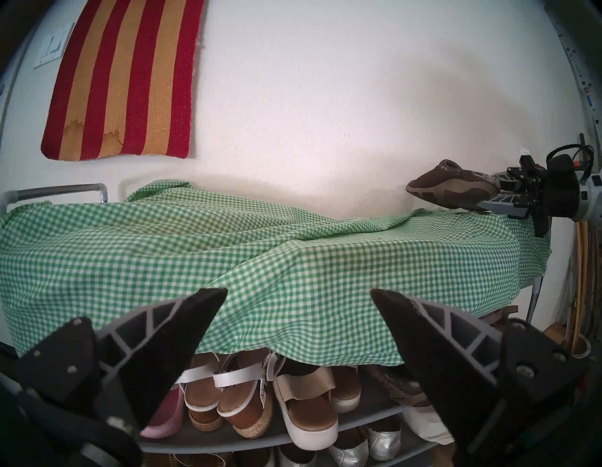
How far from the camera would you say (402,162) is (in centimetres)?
58.7

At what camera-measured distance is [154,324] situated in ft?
0.230

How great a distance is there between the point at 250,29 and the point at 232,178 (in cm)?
34.6

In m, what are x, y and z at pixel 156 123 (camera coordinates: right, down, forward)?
(-0.299, -0.226, 0.436)

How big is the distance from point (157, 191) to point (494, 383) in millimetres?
498

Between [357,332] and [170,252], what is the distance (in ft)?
0.576

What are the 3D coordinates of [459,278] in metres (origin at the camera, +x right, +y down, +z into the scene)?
(0.175, 0.051, 0.232)

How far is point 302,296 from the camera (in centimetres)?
19.0

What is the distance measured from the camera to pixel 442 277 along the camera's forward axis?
226mm

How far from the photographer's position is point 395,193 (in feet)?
1.951

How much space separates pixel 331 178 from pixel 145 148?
0.414 metres

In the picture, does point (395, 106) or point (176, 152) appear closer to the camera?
point (176, 152)

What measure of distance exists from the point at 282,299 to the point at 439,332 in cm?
13.9

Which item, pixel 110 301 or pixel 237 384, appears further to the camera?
pixel 237 384

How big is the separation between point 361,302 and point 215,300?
0.144 metres

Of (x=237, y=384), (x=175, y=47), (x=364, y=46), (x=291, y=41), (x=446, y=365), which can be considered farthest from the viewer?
(x=364, y=46)

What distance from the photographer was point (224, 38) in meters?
0.444

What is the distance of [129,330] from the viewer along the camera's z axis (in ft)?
0.217

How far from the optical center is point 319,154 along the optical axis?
1.749 feet

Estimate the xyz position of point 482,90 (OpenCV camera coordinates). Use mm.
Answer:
(607, -467, 622)

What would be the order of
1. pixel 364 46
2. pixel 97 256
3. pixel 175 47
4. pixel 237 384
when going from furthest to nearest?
pixel 364 46
pixel 175 47
pixel 237 384
pixel 97 256

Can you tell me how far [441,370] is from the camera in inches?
2.49

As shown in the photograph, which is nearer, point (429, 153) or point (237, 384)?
point (237, 384)
